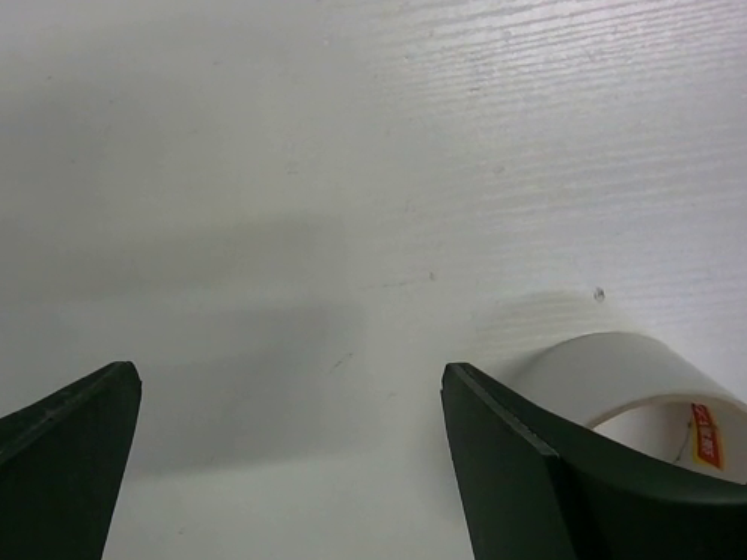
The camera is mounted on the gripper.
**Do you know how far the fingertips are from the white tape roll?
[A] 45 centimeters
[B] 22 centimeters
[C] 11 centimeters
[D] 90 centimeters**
[C]

